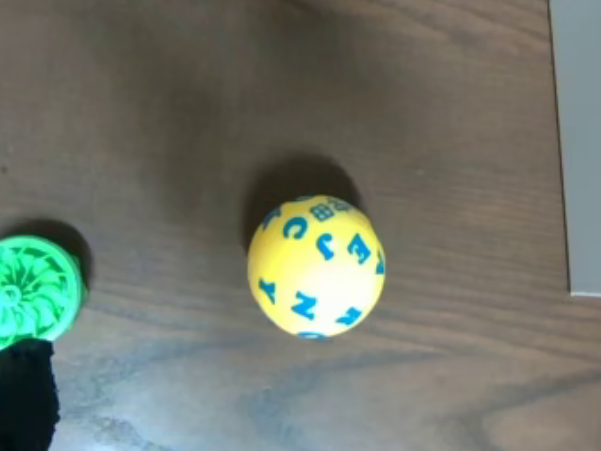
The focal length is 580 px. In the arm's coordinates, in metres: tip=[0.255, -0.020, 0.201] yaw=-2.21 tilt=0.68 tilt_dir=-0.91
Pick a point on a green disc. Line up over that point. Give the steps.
Green disc: at (20, 298)
Spot straight below the gripper: (231, 312)
Error right in the image ≈ -0.095 m
Error up in the image ≈ 0.007 m
Image right, in the arm's axes = (cos(yaw), sin(yaw)) = (cos(-2.21), sin(-2.21)) = (-0.597, -0.803)
Image up, in the arm's axes = (-sin(yaw), cos(yaw)) = (0.803, -0.597)
Move = error right * image right + error up * image up = -0.095 * (-0.597, -0.803) + 0.007 * (0.803, -0.597) = (0.062, 0.072) m
Target = tip + move = (0.255, -0.020) + (0.062, 0.072) = (0.317, 0.052) m
Length of the move = sqrt(0.062^2 + 0.072^2) = 0.095 m
Lined up already (within 0.02 m)? 0.095 >= 0.02, so no
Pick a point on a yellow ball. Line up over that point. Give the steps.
Yellow ball: at (316, 262)
Spot straight below the gripper: (231, 312)
Error right in the image ≈ 0.031 m
Error up in the image ≈ 0.023 m
Image right, in the arm's axes = (cos(yaw), sin(yaw)) = (cos(-2.21), sin(-2.21)) = (-0.597, -0.803)
Image up, in the arm's axes = (-sin(yaw), cos(yaw)) = (0.803, -0.597)
Move = error right * image right + error up * image up = 0.031 * (-0.597, -0.803) + 0.023 * (0.803, -0.597) = (0.000, -0.039) m
Target = tip + move = (0.255, -0.020) + (0.000, -0.039) = (0.255, -0.059) m
Length of the move = sqrt(0.000^2 + (-0.039)^2) = 0.039 m
Lined up already (within 0.02 m)? 0.039 >= 0.02, so no
